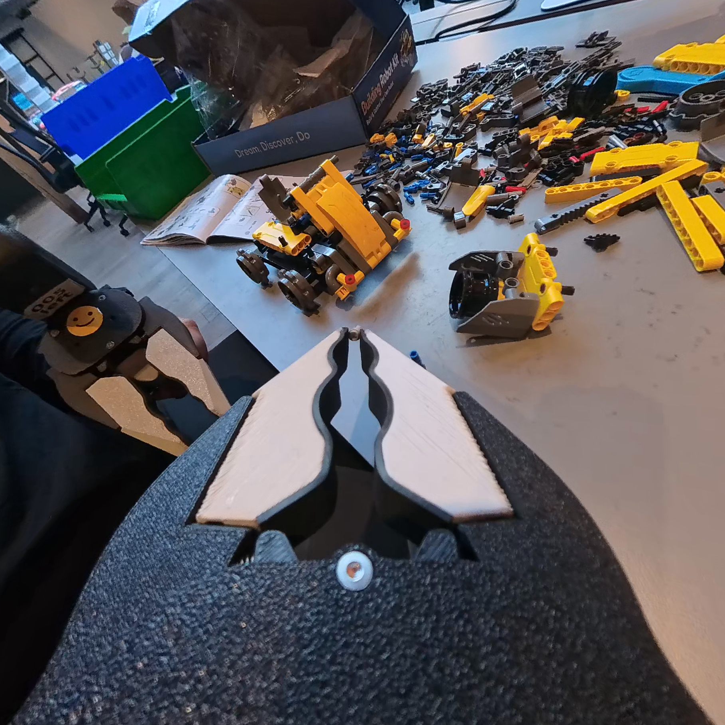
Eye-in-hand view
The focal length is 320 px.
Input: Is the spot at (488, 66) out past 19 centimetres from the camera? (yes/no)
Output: yes
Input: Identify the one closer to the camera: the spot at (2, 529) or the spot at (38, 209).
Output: Of the spot at (2, 529) and the spot at (38, 209), nearest the camera position is the spot at (2, 529).
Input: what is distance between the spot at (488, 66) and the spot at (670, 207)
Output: In the real scene, the spot at (488, 66) and the spot at (670, 207) are separated by 34.7 centimetres, point to point.
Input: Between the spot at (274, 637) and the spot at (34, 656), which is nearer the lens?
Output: The nearer to the camera, of the spot at (34, 656) and the spot at (274, 637), is the spot at (274, 637).
